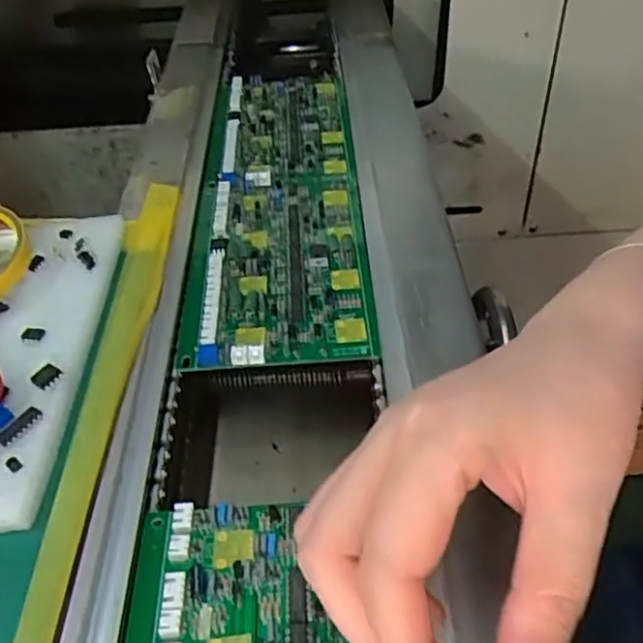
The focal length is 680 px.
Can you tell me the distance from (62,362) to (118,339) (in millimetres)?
27

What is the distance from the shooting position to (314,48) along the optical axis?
3.018ft

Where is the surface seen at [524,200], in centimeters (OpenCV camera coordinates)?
(21.3, -12.7, 71.3)

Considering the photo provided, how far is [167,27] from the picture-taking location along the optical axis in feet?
2.776

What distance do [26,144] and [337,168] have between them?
0.339 m

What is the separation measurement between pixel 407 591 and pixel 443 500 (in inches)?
0.91

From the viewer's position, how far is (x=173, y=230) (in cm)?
39.1

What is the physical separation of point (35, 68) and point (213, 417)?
0.670 meters

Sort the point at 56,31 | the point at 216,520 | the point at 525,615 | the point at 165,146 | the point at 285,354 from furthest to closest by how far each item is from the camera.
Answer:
the point at 56,31 > the point at 165,146 > the point at 285,354 > the point at 216,520 > the point at 525,615

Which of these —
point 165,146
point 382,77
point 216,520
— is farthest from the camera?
point 382,77

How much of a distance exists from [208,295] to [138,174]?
0.120 meters

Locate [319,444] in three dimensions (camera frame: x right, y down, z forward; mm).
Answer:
(-1, 75, 414)

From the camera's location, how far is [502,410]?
0.584 feet

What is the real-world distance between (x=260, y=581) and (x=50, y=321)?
16.0cm

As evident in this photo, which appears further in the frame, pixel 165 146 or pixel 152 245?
pixel 165 146

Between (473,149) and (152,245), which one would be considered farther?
(473,149)

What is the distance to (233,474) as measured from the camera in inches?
15.72

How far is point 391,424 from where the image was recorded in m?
0.186

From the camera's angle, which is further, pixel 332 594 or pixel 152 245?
pixel 152 245

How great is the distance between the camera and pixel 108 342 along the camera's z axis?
0.312 metres

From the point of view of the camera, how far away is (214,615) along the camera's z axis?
0.237m

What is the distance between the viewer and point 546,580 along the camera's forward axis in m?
0.167

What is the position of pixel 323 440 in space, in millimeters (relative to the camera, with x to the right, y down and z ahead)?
(1, 72, 415)
